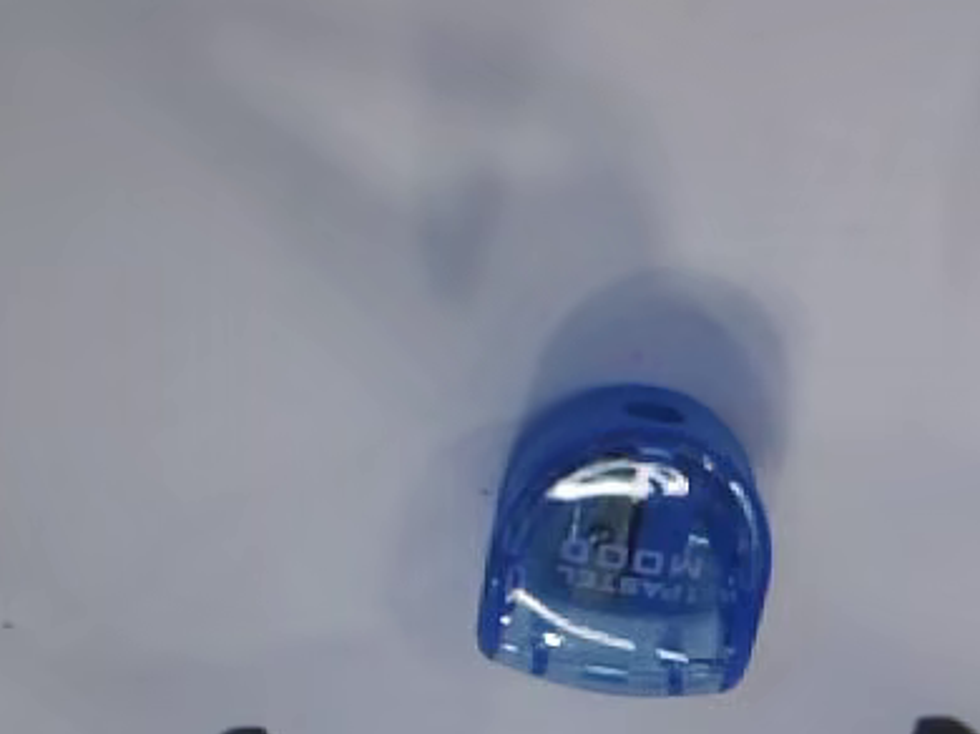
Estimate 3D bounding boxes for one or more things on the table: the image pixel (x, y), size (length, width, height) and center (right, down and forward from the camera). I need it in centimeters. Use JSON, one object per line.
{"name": "blue plastic container", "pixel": [629, 551], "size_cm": [3.8, 3.5, 1.7], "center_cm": [1.8, 2.2, 16.0]}

